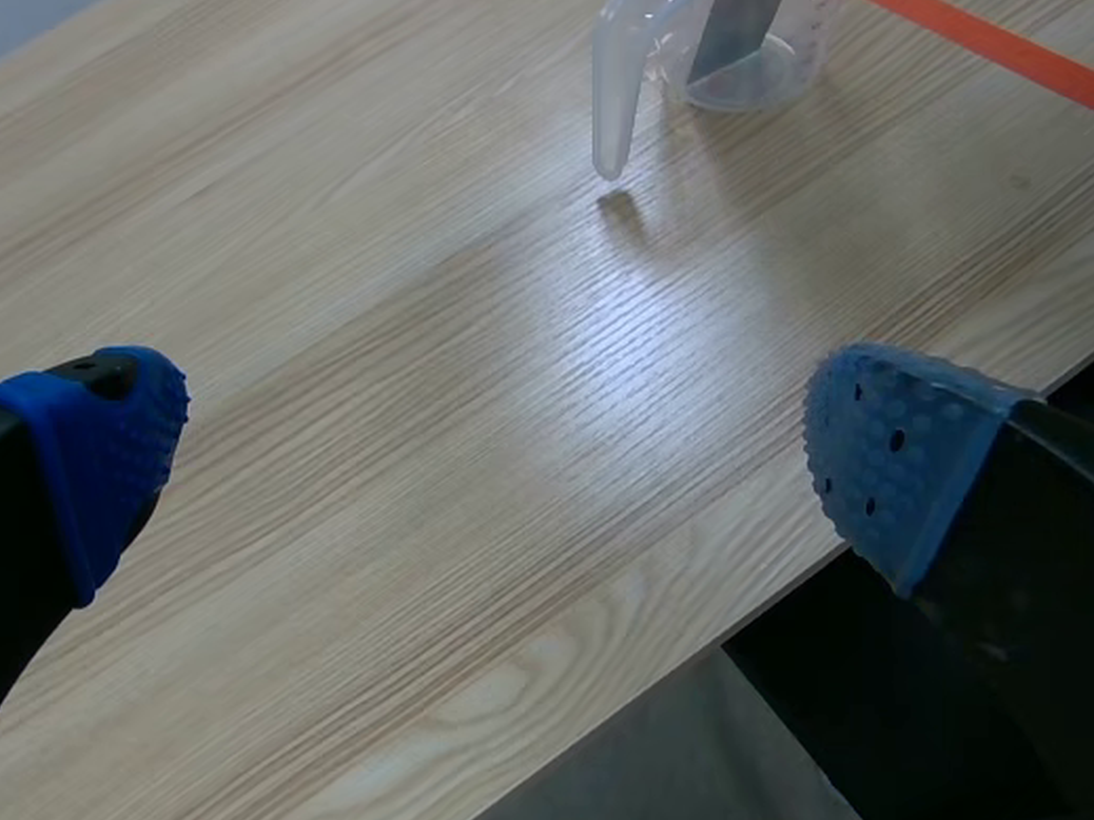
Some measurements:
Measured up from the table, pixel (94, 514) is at 22.0 cm.
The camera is 29.9 cm above the table.
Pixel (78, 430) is 22.9 cm above the table.
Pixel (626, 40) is 6.7 cm above the table.
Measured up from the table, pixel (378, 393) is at 0.0 cm.
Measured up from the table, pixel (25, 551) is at 22.7 cm.
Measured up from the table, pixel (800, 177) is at 0.0 cm.
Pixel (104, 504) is 21.9 cm above the table.
